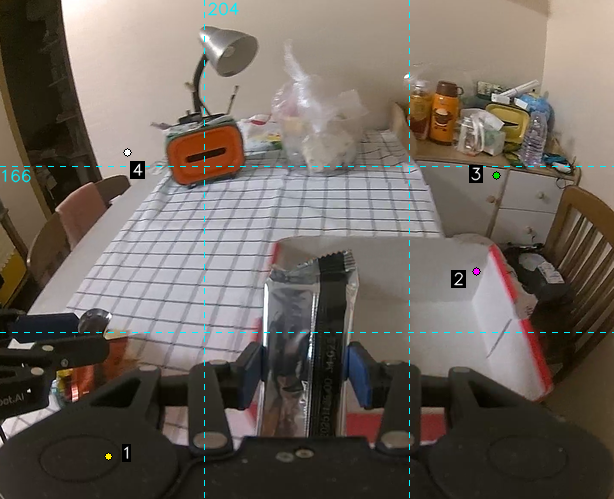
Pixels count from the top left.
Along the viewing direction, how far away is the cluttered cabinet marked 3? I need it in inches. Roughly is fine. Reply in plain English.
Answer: 32 in, roughly.
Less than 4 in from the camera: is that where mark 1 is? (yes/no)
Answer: Yes
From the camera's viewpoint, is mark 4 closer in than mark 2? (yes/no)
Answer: No
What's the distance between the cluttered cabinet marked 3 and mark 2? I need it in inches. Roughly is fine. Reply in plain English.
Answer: Best guess: 23 in.
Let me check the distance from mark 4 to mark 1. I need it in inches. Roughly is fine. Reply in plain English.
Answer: ~57 in
